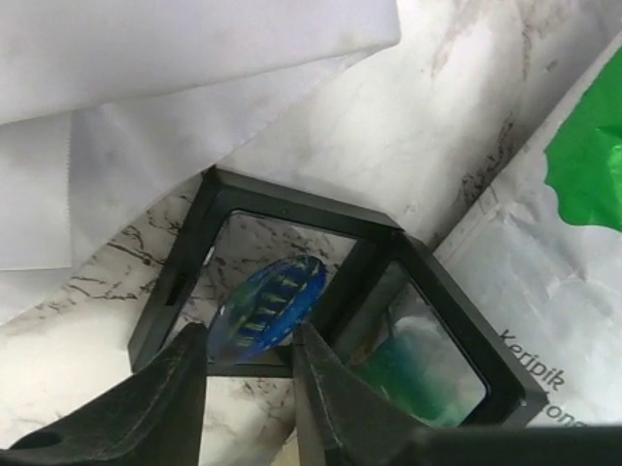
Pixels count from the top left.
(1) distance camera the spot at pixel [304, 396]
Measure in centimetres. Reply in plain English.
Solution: From where the picture was taken, the spot at pixel [304, 396] is about 10 cm away.
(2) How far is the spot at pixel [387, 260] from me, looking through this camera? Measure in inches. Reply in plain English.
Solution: In this image, the depth of the spot at pixel [387, 260] is roughly 7 in.
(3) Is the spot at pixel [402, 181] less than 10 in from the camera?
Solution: yes
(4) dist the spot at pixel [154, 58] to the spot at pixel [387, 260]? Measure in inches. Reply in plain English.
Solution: The Euclidean distance from the spot at pixel [154, 58] to the spot at pixel [387, 260] measures 4 in.
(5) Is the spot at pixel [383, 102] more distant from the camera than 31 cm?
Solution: no
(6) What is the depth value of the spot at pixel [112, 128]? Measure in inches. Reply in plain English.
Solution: The distance from the camera to the spot at pixel [112, 128] is 5 in.
